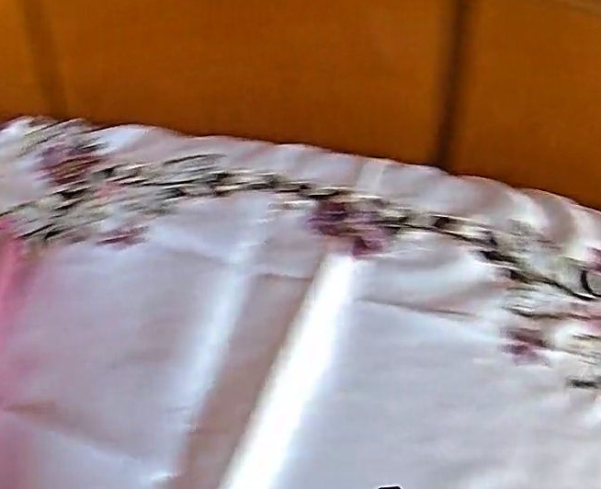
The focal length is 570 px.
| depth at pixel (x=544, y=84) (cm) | 41.9 |
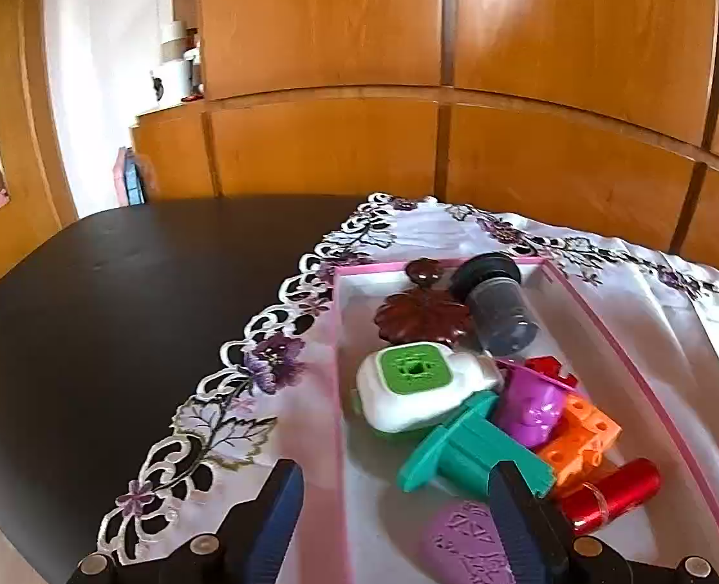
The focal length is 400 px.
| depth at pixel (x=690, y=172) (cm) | 40.0 |
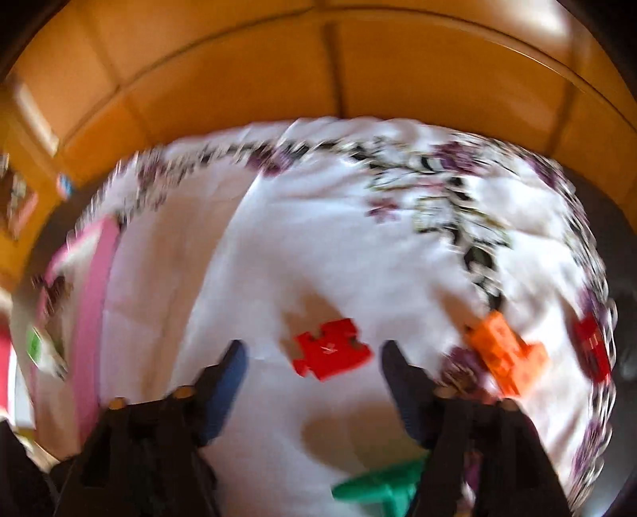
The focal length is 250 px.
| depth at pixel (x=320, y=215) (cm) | 19.5 |
